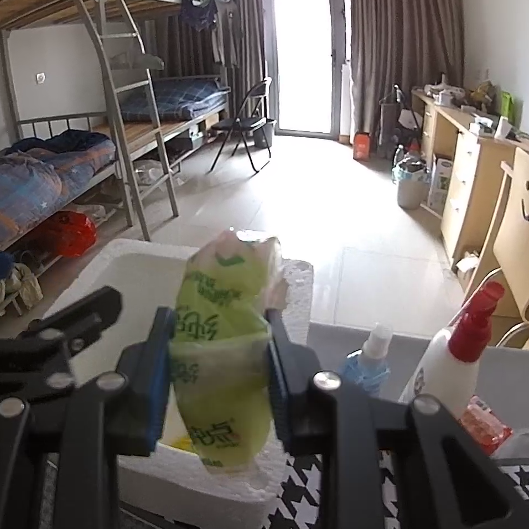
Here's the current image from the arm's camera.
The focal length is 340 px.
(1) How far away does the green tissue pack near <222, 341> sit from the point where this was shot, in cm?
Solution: Roughly 9.6 centimeters.
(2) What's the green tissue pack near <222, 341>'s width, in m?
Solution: Close to 0.029 meters.
